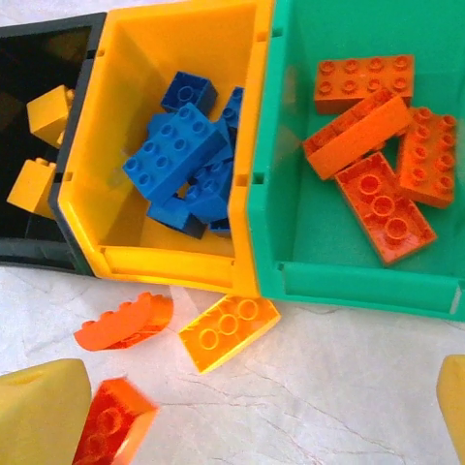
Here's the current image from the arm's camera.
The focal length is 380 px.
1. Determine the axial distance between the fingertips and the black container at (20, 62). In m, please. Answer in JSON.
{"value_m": 0.279}
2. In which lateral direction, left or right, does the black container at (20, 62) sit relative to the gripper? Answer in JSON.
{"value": "left"}
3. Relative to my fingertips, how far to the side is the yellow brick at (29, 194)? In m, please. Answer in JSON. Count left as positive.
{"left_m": 0.183}
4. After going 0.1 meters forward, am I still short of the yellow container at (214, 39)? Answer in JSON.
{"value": true}
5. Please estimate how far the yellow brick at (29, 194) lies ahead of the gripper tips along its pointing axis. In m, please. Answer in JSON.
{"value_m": 0.215}
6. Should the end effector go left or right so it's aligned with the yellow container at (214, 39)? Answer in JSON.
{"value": "left"}
